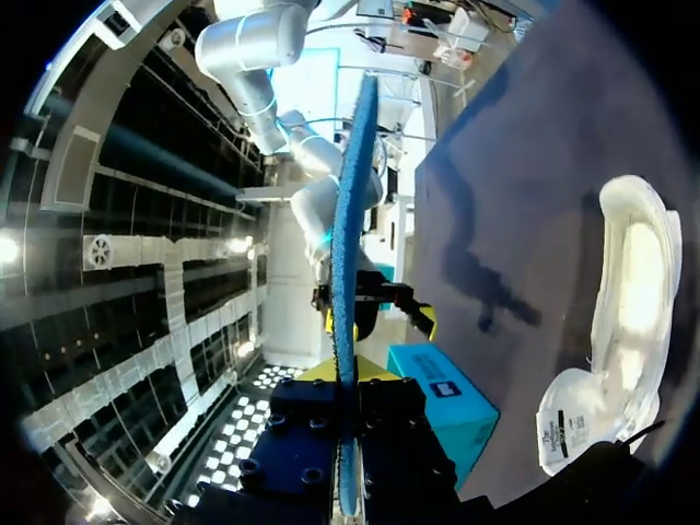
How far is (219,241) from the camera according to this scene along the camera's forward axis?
18.137 feet

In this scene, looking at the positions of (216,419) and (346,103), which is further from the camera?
(216,419)

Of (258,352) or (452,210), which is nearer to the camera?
(452,210)

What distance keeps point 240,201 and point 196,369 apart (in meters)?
5.13

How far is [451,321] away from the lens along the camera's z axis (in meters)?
0.54

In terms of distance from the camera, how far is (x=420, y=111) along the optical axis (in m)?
2.42

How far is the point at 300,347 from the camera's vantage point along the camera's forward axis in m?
8.02

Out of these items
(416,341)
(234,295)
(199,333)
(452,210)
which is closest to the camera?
(452,210)

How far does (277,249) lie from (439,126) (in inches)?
256.66

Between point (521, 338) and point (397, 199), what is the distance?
4.150 ft

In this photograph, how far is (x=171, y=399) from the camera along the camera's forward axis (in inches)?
122.39

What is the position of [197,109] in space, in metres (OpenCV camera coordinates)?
(-3.435, -3.601, 3.496)

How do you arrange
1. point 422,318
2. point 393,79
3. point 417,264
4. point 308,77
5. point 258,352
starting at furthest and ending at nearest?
point 258,352 → point 393,79 → point 308,77 → point 417,264 → point 422,318

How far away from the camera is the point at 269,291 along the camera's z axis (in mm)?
7795

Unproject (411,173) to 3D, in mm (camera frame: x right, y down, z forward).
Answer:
(872, -1298, 2910)

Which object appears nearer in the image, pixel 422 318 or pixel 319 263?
pixel 422 318

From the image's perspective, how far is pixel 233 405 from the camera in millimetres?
5504

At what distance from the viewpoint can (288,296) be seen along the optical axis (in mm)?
7825

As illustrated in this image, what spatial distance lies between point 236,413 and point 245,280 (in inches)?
172.78

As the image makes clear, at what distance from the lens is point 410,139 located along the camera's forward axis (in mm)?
2874

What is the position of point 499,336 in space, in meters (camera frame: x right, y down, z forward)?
(0.270, 0.122, 0.337)

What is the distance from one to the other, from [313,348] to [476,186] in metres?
8.34

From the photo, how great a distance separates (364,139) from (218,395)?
7140mm
